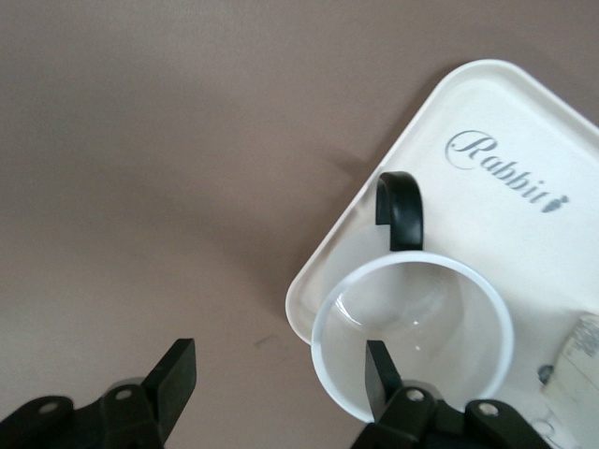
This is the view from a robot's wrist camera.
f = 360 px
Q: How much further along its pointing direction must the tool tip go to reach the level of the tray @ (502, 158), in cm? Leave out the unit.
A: 7.6
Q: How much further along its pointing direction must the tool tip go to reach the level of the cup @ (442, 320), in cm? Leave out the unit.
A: 7.7
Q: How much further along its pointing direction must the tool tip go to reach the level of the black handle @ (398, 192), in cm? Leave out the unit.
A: 1.7
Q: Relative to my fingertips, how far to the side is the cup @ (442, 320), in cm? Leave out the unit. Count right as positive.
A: 10.4
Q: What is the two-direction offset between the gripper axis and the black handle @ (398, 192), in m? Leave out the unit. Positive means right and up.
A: 0.056, 0.079
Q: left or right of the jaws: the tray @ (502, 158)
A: right
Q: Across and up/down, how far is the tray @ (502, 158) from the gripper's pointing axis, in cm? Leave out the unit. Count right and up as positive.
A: 13.8, 10.1
